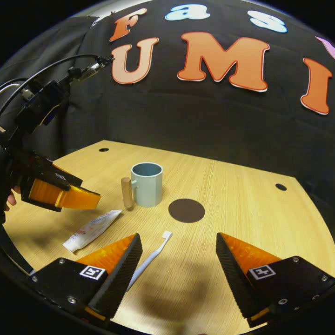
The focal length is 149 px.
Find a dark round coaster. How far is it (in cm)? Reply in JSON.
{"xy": [186, 210], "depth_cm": 35.7}
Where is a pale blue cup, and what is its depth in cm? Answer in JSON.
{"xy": [147, 184], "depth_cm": 32.0}
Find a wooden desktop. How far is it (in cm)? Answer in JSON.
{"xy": [251, 219], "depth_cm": 33.4}
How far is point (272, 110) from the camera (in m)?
0.47
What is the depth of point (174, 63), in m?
0.49
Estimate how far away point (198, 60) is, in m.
0.45
